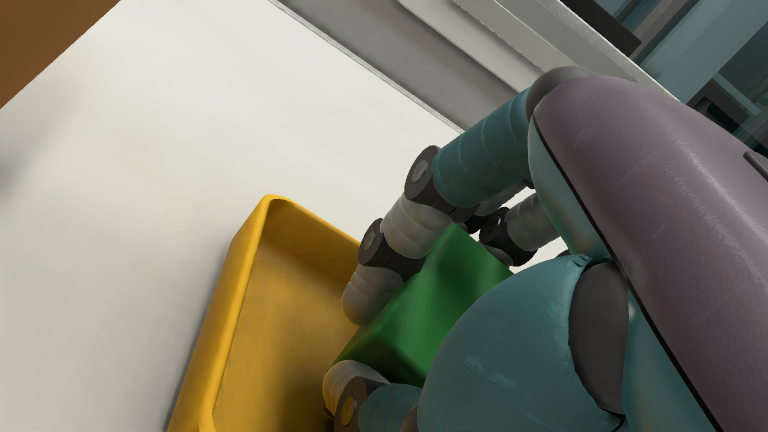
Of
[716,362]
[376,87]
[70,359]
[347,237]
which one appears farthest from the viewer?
[376,87]

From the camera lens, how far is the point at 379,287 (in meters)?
0.187

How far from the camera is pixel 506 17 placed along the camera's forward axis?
0.581m

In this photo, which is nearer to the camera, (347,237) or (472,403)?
(472,403)

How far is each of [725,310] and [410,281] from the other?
112 mm

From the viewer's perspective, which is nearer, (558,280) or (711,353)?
(711,353)

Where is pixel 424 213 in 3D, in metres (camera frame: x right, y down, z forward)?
(0.010, -0.001, 0.176)

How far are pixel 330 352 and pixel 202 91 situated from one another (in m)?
0.147

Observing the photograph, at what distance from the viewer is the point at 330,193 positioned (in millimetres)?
307

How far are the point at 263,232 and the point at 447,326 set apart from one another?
76 mm

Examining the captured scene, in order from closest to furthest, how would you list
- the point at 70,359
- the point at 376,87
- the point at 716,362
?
the point at 716,362 → the point at 70,359 → the point at 376,87

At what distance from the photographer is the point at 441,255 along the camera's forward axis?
0.640ft

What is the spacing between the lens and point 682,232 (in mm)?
90

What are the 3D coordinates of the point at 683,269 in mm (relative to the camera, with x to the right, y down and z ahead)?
(38, 7, 86)

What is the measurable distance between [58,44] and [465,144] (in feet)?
0.284

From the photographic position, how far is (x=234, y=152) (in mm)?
279

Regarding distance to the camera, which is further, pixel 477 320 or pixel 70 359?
pixel 70 359

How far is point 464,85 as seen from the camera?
0.630m

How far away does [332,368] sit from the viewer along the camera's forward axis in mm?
182

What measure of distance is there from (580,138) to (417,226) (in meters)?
0.070

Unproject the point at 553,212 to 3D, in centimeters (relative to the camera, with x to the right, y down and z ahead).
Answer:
(2.9, -0.1, 11.8)

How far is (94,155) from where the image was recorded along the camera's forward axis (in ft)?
0.713

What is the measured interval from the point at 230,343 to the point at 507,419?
2.92 inches
